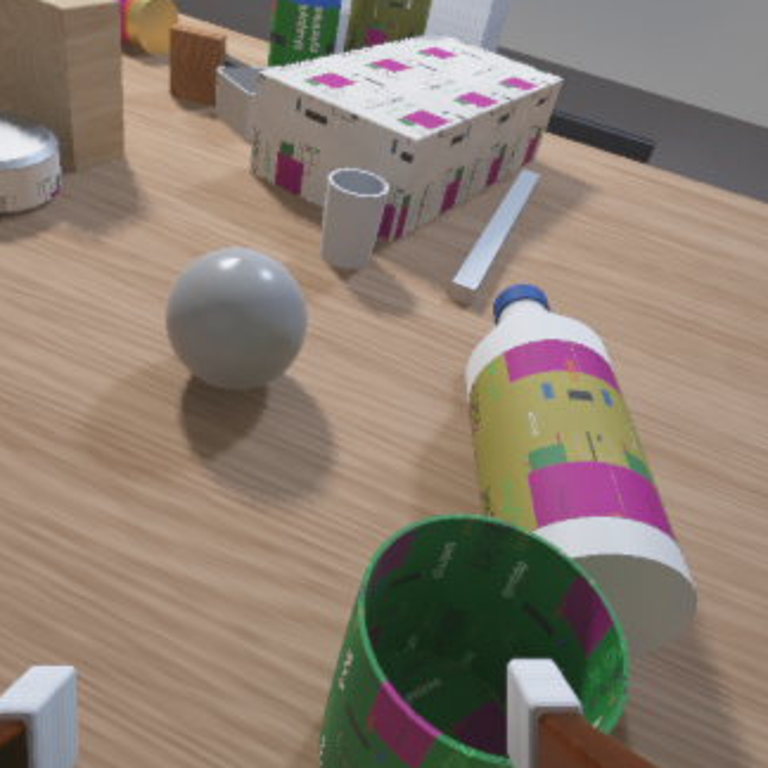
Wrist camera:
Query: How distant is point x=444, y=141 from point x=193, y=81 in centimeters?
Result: 26.1 centimeters
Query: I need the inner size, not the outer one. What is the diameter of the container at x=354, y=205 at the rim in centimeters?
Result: 3.4 centimeters
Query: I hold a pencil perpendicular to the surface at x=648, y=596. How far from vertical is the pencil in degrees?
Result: 90°
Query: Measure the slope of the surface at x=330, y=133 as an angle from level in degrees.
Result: 90°
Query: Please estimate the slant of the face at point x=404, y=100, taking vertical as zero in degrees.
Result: 90°
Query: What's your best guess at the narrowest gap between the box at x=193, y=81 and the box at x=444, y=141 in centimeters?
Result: 10.4 centimeters
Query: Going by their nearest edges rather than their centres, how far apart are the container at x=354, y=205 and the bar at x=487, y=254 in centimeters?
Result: 5.7 centimeters
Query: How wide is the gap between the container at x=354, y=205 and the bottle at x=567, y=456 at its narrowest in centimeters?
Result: 9.8 centimeters
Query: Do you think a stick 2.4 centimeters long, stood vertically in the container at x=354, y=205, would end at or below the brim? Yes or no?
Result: Yes
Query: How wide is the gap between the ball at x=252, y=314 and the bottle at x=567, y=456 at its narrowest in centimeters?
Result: 8.0 centimeters
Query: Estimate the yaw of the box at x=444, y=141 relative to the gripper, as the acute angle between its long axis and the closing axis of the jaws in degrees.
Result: 55°
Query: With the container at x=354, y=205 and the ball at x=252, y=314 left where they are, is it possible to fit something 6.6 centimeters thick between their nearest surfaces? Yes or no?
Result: Yes
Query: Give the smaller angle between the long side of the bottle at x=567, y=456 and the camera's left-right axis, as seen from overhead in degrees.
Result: 89°
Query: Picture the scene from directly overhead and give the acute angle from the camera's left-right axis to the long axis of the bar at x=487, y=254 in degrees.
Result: 70°
